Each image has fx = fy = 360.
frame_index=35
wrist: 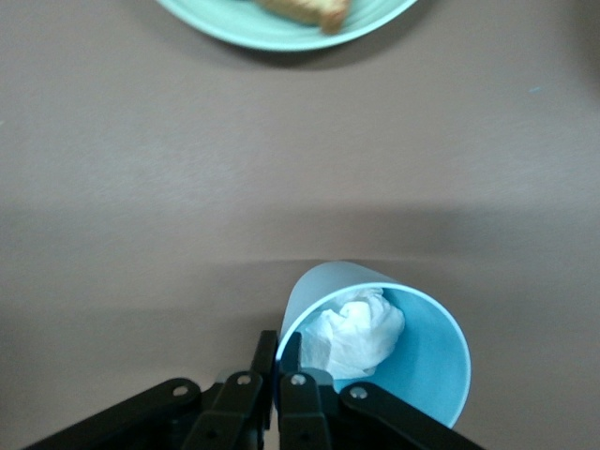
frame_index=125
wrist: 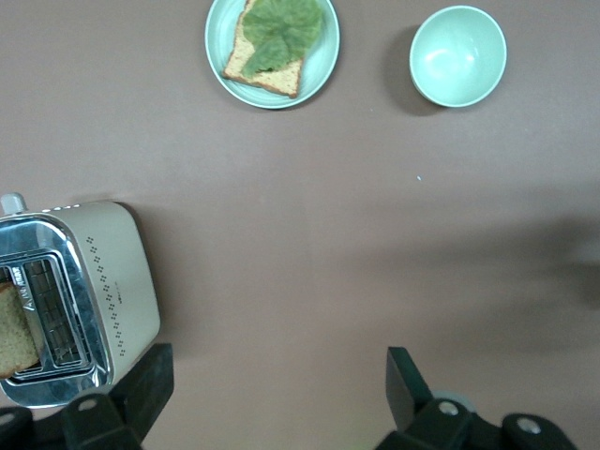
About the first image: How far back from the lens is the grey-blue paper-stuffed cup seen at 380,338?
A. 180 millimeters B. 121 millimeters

A. 180 millimeters

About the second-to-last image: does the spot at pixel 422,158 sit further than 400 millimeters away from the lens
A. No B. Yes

A. No

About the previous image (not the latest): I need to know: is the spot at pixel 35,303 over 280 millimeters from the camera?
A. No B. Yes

A. No

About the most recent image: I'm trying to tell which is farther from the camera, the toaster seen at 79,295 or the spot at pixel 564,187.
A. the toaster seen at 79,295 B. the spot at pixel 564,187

B. the spot at pixel 564,187

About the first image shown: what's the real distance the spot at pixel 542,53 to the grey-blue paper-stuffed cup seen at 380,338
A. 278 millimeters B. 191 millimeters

B. 191 millimeters

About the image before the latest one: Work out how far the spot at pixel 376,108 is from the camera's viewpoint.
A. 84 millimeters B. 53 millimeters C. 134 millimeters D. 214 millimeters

D. 214 millimeters

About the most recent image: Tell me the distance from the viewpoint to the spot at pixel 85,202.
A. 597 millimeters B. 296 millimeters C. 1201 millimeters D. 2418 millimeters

A. 597 millimeters

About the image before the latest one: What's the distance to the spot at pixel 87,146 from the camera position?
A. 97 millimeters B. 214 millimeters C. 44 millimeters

B. 214 millimeters

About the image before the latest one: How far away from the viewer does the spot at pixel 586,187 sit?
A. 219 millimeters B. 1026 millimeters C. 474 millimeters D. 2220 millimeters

A. 219 millimeters

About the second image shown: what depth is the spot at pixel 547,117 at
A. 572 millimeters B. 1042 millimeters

A. 572 millimeters

